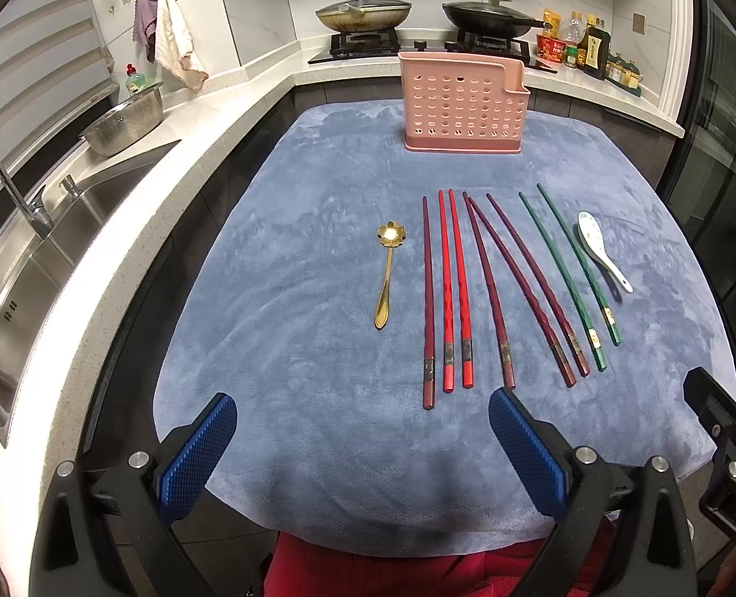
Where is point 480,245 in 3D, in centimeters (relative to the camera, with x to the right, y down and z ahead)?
(11.5, -5.4, 29.8)

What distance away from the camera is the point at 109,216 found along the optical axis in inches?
12.54

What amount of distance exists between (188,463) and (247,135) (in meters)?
0.591

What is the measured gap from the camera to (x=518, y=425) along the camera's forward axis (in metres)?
0.084

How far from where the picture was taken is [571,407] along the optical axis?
197 mm

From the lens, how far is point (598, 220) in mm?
311

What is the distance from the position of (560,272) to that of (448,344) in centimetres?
15.1

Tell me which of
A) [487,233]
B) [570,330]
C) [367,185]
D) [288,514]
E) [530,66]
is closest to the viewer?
[288,514]

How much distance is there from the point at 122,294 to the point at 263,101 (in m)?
0.500

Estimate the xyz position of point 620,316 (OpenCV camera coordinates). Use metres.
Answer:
(0.254, 0.017, 0.234)

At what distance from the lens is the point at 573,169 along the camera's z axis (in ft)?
1.239

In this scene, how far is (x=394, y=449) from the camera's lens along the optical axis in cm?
20.1

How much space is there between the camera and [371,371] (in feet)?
0.778

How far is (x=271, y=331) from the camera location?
10.49 inches

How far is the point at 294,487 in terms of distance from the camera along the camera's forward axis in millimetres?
190

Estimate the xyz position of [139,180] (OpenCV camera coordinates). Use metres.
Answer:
(-0.365, -0.192, 0.369)

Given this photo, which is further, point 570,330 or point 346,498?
point 570,330

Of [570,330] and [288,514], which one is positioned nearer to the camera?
[288,514]

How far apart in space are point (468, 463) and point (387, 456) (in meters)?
0.059

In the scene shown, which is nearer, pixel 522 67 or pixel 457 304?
pixel 457 304

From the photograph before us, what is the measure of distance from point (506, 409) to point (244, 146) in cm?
58.7

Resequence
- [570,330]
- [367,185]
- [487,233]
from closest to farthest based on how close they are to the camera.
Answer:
[570,330] < [487,233] < [367,185]

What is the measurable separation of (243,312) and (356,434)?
0.519 ft
